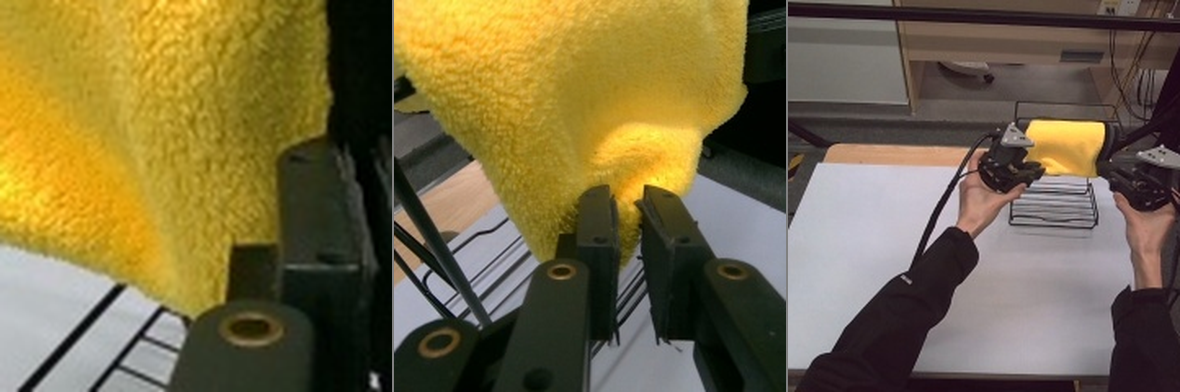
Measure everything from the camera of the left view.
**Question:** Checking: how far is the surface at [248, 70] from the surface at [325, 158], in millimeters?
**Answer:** 16

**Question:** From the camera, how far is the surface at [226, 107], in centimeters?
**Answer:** 10.9

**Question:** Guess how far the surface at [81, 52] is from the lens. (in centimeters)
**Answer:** 14.4

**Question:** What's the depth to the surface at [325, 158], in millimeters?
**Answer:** 99

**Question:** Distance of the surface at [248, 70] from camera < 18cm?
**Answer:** Yes

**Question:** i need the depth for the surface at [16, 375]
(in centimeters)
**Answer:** 38.8

